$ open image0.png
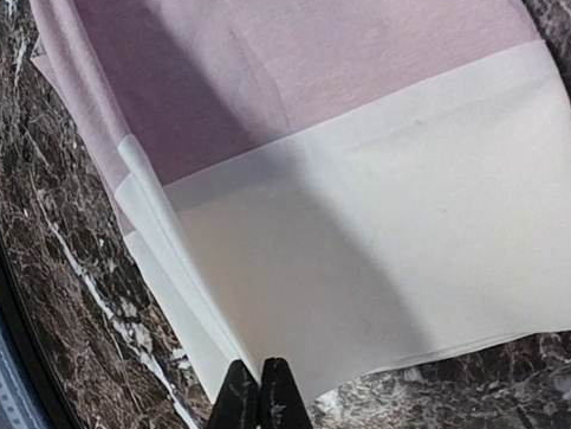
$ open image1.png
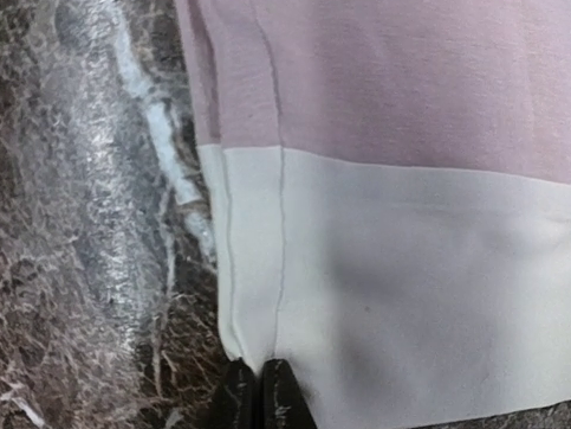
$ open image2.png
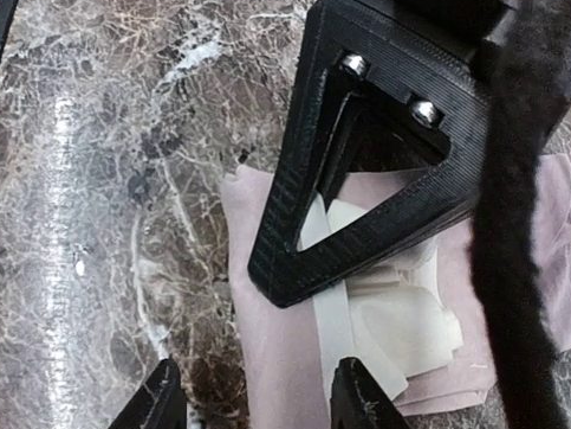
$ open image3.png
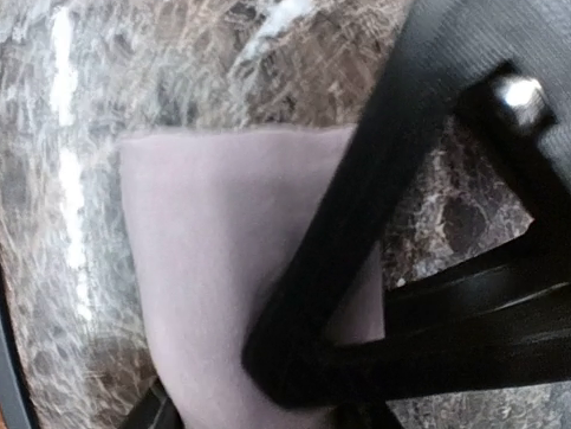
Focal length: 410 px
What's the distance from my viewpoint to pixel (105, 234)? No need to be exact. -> around 9 cm
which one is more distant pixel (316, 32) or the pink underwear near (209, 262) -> pixel (316, 32)
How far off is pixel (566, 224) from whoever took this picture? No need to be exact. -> around 5 cm
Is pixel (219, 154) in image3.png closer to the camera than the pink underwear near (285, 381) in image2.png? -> yep
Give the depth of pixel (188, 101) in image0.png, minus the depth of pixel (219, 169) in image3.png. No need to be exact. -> 6 cm
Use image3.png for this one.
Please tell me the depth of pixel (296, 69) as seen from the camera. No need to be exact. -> around 10 cm
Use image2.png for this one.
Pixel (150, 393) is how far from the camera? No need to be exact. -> around 8 cm
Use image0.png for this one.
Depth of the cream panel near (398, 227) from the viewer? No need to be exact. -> around 11 cm
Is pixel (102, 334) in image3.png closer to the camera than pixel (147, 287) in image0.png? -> yep
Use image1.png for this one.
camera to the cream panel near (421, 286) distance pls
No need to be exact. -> around 10 cm
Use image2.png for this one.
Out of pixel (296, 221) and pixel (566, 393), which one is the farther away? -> pixel (566, 393)
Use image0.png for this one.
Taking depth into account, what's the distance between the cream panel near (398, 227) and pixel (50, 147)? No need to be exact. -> around 17 cm
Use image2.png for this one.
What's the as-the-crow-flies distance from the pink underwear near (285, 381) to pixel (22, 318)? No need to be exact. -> around 9 cm
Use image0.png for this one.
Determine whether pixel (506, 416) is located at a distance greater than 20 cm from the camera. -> nope
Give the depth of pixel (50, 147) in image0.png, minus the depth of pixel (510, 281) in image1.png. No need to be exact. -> 8 cm
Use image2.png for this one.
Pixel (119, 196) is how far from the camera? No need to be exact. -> around 13 cm
